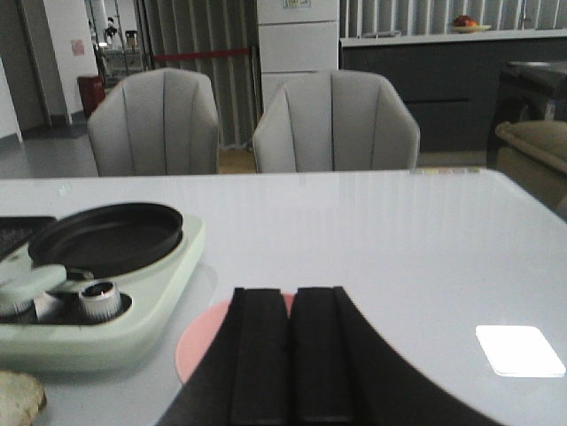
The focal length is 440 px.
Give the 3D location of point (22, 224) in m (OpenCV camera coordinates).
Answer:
(-0.347, 0.030, 0.591)

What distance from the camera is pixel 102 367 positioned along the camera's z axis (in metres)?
0.374

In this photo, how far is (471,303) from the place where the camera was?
1.559 ft

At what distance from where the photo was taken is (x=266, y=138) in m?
1.259

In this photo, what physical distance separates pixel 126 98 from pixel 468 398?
153.5 cm

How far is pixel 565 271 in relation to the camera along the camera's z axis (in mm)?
527

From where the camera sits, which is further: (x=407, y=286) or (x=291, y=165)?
(x=291, y=165)

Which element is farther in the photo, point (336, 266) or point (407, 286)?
point (336, 266)

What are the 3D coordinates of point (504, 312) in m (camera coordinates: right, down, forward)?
(0.233, 0.115, 0.459)

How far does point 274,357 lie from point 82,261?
0.454 metres

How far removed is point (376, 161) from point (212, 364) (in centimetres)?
125.6

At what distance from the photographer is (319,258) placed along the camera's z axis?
584 millimetres

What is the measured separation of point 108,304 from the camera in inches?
15.00

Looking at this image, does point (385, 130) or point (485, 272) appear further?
point (385, 130)

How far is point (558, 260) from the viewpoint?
550 millimetres

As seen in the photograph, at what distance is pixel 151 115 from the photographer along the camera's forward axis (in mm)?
1632

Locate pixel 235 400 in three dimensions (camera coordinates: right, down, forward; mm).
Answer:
(-8, 33, 74)

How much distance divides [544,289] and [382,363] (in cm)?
50.1

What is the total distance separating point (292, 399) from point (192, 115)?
61.41 inches

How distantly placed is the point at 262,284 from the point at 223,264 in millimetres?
74

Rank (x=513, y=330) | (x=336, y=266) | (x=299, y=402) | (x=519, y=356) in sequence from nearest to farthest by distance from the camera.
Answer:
(x=299, y=402) < (x=519, y=356) < (x=513, y=330) < (x=336, y=266)

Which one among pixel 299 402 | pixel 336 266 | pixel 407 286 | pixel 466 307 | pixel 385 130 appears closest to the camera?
pixel 299 402

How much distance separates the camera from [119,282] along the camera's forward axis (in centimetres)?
43.4
